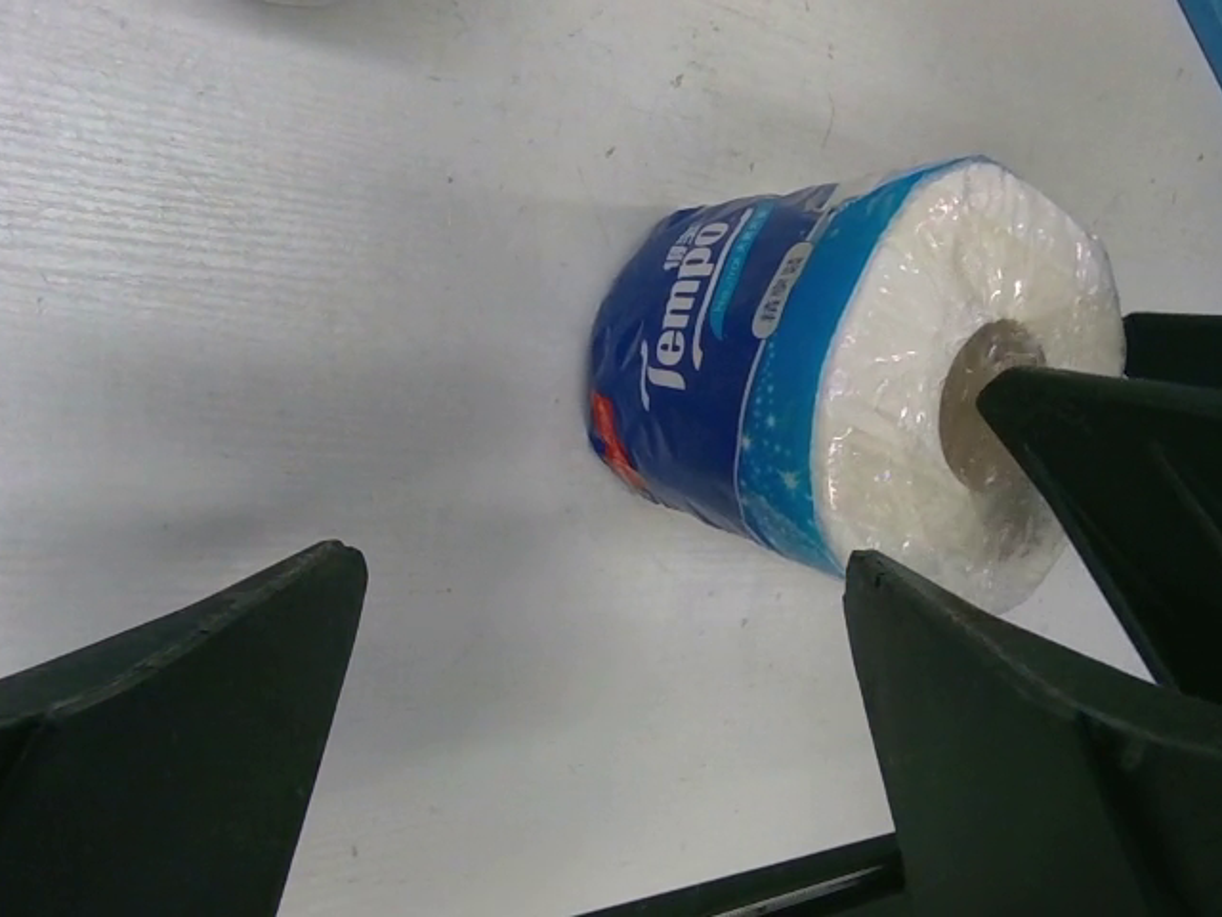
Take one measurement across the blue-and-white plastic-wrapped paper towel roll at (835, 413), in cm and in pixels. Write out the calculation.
True size ≈ 8.9 cm
Endpoints: (790, 556), (914, 170)
Apparent size = √((914 - 790)² + (556 - 170)²) = 405 px
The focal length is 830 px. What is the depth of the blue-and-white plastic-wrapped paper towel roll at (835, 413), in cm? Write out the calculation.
Depth = focal length × true size / apparent size = 830 × 8.9 / 405 = 18.2 cm
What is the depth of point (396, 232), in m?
0.227
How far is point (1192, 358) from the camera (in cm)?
23.1
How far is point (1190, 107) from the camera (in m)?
0.403
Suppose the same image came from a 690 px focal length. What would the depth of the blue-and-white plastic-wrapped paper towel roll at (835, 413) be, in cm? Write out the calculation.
Depth = focal length × true size / apparent size = 690 × 8.9 / 405 = 15.2 cm
